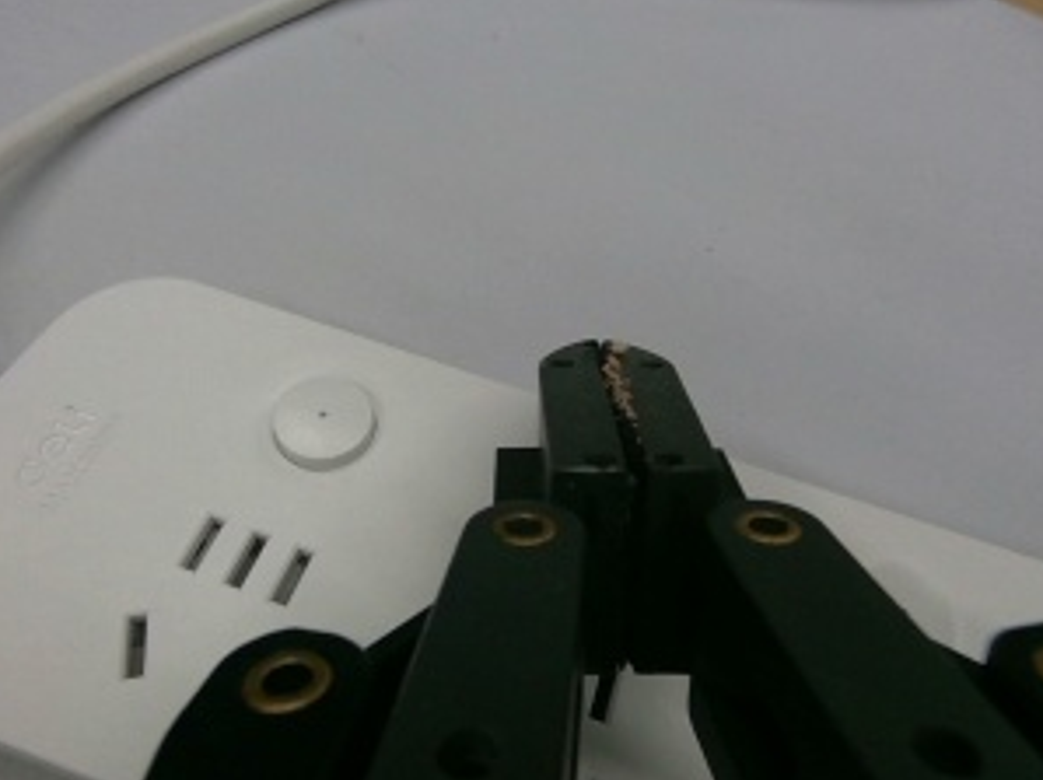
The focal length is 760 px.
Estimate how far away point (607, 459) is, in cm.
7.9
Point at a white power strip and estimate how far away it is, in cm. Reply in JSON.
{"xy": [145, 554], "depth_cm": 9.7}
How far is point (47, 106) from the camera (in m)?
0.183
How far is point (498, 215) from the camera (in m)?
0.185
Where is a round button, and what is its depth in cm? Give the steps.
Pixel: (323, 417)
Opposite edges: (271, 424), (376, 424)
Apparent size = 376 - 271 = 105 px
Physical size ≈ 1.5 cm
Distance from the camera = focal length × physical size / apparent size = 760 × 1.5 / 105 = 10.9 cm
